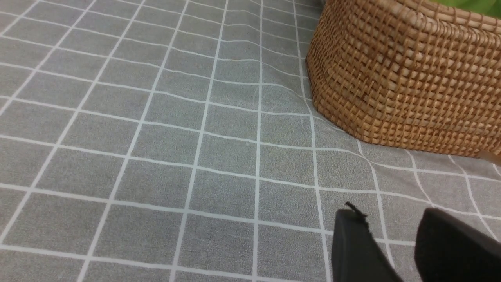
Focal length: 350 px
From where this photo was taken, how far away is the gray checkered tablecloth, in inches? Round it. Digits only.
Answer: 11
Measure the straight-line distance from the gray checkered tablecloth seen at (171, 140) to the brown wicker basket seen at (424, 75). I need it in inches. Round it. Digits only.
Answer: 8
